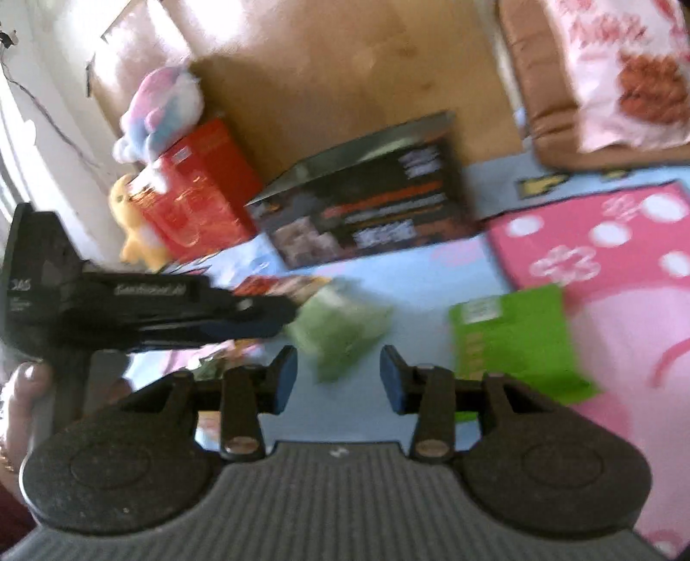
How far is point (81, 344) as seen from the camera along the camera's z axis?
0.410 feet

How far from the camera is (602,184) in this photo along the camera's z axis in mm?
195

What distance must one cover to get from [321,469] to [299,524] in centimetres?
1.4

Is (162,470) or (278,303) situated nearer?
(162,470)

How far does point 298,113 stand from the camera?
42.9cm

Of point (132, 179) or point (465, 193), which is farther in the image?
point (132, 179)

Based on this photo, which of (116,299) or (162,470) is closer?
(162,470)

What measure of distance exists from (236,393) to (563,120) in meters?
0.43

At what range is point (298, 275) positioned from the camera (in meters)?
0.28

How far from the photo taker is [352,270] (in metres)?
0.27

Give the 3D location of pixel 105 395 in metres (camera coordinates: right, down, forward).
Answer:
(-0.128, 0.067, 0.135)

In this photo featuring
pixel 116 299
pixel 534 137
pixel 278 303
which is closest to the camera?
pixel 116 299

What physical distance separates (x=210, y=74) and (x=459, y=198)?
45.1cm

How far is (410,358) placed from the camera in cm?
16.9

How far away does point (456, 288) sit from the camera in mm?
195

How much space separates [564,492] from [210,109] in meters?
0.59

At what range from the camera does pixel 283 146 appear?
1.556 ft

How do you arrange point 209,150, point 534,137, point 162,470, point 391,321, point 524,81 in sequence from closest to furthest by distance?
1. point 162,470
2. point 391,321
3. point 524,81
4. point 534,137
5. point 209,150

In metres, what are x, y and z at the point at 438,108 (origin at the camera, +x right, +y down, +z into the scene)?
(0.134, -0.219, 0.364)

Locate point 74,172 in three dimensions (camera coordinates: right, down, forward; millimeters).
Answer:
(-674, -266, 591)

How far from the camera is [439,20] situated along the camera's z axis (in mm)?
275

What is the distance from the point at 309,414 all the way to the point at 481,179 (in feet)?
0.91
